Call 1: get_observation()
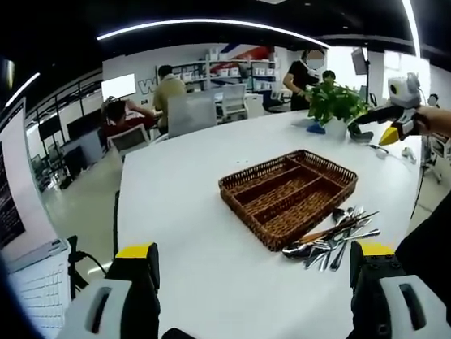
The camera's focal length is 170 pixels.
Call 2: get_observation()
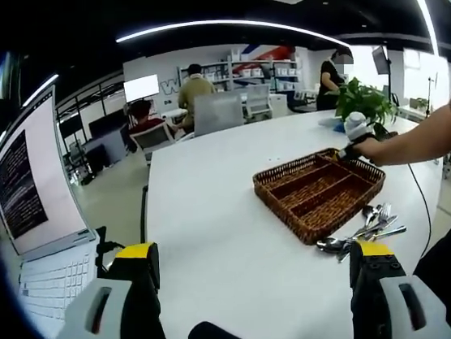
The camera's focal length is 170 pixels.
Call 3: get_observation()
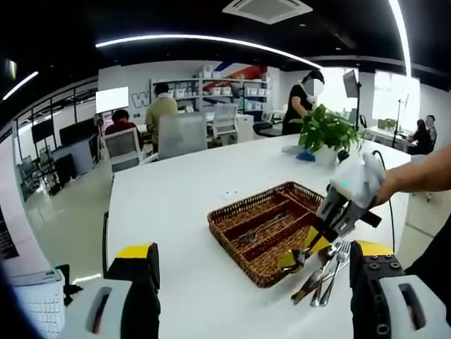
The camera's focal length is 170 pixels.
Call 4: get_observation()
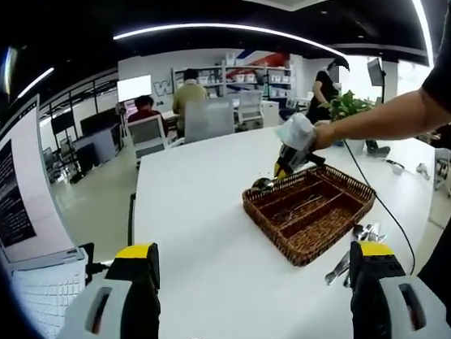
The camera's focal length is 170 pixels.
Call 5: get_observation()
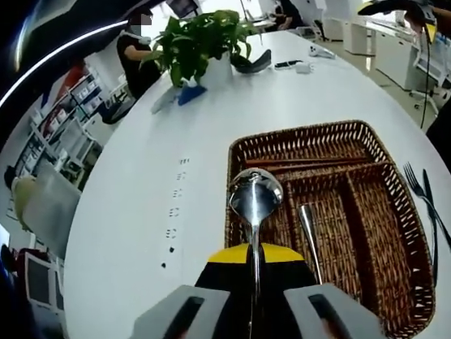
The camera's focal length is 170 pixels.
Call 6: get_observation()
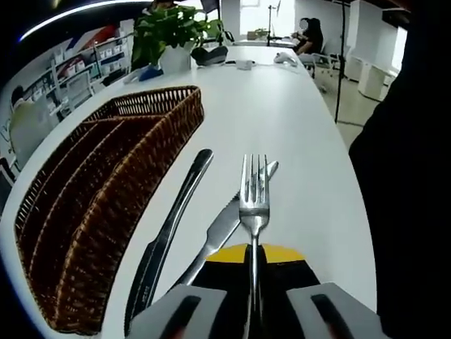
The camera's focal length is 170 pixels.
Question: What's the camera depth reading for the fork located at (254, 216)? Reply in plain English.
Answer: Roughly 0.4 feet from the viewpoint.

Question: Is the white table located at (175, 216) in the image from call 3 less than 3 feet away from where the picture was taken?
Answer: Yes

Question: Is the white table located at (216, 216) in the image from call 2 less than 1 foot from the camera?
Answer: No

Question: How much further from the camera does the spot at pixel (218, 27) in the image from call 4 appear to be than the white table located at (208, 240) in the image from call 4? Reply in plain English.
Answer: Depth difference is 9.5 feet.

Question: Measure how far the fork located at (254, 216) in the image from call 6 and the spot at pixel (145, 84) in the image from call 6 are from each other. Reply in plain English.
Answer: Approximately 2.1 feet.

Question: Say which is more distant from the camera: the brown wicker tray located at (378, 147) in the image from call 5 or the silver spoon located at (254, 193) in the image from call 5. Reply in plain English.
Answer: Farther: the brown wicker tray

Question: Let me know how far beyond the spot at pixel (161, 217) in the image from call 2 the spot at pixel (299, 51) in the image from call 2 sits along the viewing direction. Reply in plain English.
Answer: 15.4 feet, approximately.

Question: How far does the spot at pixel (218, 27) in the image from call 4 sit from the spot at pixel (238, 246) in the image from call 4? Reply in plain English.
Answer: Roughly 15.8 feet.

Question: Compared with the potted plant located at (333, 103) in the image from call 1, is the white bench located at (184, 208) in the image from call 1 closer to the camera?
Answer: Yes

